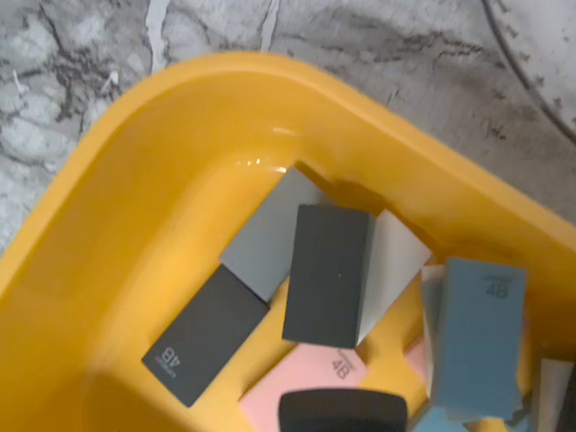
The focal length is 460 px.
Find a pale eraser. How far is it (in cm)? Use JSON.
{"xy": [316, 366], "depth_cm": 17.2}
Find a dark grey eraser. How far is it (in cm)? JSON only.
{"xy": [258, 255], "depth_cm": 17.7}
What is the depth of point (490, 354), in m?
0.145
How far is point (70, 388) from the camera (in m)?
0.172
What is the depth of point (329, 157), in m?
0.172
